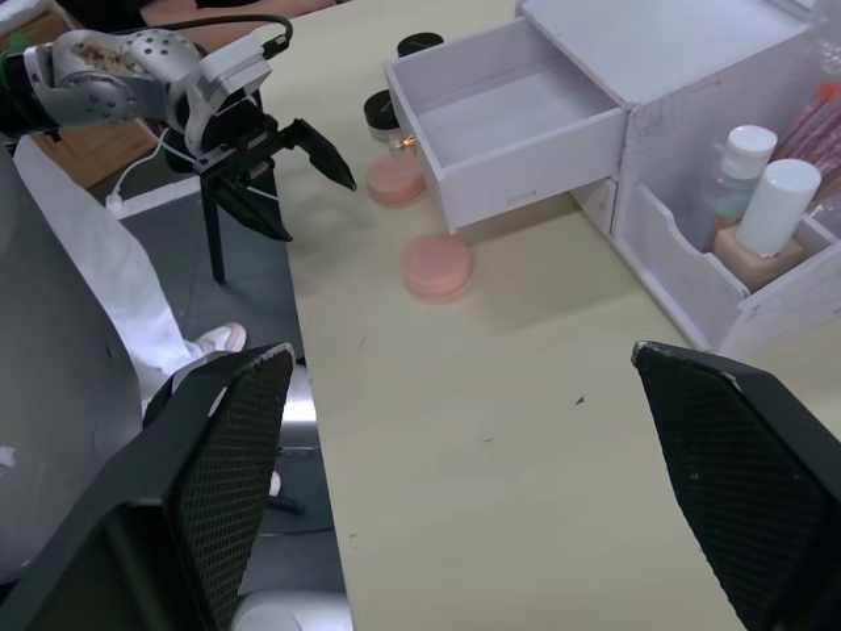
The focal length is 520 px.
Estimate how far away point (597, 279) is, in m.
0.37
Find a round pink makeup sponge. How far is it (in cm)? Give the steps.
Position in the image: (436, 259)
Opposite edges: (401, 266), (469, 266)
Apparent size = 469 − 401 = 68 px
Real size ≈ 5.1 cm
Depth = focal length × real size / apparent size = 520 × 5.1 / 68 = 39.0 cm
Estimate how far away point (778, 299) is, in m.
0.27
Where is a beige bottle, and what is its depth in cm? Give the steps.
Position in the image: (757, 249)
Opposite edges: (738, 276), (817, 171)
Apparent size = √((817 − 738)² + (276 − 171)²) = 131 px
Real size ≈ 6.4 cm
Depth = focal length × real size / apparent size = 520 × 6.4 / 131 = 25.4 cm
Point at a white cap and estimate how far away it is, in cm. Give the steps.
Position in the image: (790, 183)
Opposite edges: (753, 250), (801, 161)
Apparent size = √((801 − 753)² + (250 − 161)²) = 101 px
Real size ≈ 4.7 cm
Depth = focal length × real size / apparent size = 520 × 4.7 / 101 = 24.2 cm
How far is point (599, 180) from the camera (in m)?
0.35
